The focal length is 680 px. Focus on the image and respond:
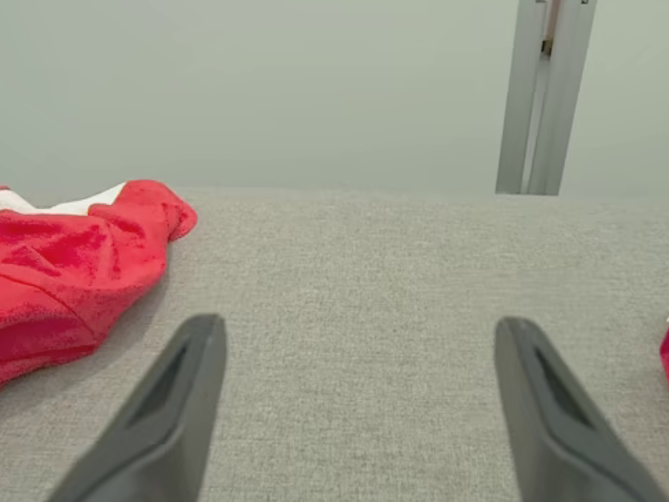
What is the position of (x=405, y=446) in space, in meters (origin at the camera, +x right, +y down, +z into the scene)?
(0.029, 0.079, 0.268)

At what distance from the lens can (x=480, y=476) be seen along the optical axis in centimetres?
25.4

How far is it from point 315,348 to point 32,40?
0.642 metres

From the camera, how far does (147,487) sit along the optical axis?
0.075m

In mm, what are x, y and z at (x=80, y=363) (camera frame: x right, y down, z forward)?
(-121, 54, 317)

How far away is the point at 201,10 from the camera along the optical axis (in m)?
0.768

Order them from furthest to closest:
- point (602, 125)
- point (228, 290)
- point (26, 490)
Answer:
point (602, 125) → point (228, 290) → point (26, 490)

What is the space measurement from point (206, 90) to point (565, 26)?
1.349 feet

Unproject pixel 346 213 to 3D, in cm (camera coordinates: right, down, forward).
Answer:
(0.9, -2.6, 47.3)

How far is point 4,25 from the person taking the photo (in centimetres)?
78.1

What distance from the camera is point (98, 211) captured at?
17.63 inches

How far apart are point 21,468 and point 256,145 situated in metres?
0.613

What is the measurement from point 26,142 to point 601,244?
70.3 centimetres

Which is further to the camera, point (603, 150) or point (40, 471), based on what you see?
point (603, 150)

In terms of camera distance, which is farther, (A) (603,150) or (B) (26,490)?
(A) (603,150)

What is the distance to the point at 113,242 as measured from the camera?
0.389 meters

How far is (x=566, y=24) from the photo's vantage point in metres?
0.753

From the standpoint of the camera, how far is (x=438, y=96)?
31.56 inches

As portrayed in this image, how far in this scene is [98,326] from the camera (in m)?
0.312

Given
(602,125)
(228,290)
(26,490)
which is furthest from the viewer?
(602,125)

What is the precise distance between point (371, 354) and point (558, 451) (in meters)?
0.240
